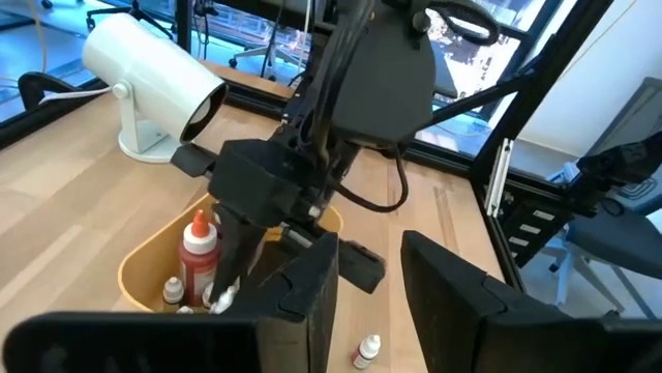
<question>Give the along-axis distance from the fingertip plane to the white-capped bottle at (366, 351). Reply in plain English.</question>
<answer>About 6.0 inches along the axis.</answer>
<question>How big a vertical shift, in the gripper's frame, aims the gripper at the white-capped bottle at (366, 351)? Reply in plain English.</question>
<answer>A correction of 7.9 inches down.</answer>
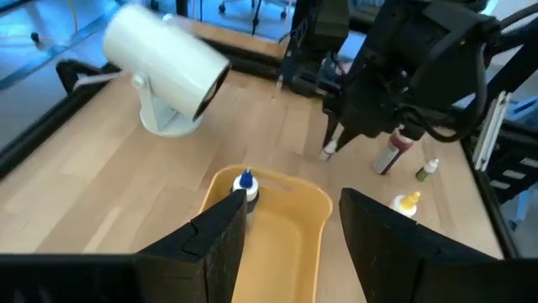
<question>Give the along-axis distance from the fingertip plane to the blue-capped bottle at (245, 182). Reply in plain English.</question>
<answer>About 6.6 inches along the axis.</answer>
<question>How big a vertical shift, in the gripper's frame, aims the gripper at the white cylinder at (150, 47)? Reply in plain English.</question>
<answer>A correction of 2.6 inches up.</answer>
